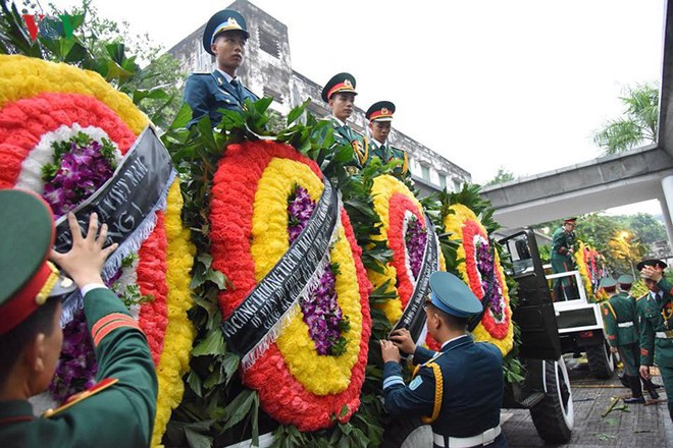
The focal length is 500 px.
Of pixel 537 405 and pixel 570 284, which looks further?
pixel 570 284

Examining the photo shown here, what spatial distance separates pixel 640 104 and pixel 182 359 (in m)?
19.8

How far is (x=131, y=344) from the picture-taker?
1204mm

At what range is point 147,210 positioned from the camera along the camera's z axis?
5.96 ft

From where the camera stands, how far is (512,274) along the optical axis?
5406mm

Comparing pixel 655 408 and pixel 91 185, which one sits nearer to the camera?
pixel 91 185

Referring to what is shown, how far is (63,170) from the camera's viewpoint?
158 cm

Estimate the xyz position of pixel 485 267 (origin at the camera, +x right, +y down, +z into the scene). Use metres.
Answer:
(1.29, 0.37, 4.35)

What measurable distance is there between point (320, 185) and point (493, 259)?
7.79 feet

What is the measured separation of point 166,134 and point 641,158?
12089 mm

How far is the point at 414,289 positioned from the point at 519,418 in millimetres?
5036

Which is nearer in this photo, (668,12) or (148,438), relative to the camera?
(148,438)

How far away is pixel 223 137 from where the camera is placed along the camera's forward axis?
7.68 ft

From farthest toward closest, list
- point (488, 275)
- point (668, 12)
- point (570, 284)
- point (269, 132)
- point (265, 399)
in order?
point (570, 284)
point (668, 12)
point (488, 275)
point (269, 132)
point (265, 399)

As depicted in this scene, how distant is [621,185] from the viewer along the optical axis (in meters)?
11.8

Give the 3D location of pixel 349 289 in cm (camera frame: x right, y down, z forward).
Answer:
(7, 34, 262)

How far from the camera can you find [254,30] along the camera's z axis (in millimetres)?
18656

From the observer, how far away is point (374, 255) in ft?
10.2

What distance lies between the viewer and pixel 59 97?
5.44 feet

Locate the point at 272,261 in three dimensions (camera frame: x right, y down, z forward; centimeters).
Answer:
(-28, 16, 219)

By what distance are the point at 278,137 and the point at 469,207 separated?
261 cm

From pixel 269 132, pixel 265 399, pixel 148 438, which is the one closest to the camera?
pixel 148 438

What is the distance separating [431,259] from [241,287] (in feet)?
5.56
